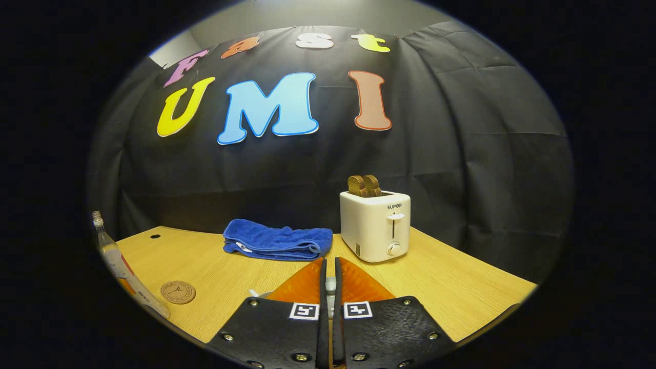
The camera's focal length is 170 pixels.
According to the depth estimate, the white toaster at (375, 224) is 313 mm from the camera.
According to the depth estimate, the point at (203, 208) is 468 mm from the camera.
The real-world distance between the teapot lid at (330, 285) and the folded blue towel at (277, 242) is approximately 367 mm.
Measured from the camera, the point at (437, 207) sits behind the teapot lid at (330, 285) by 431 mm.
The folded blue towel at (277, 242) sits 417 mm from the camera.
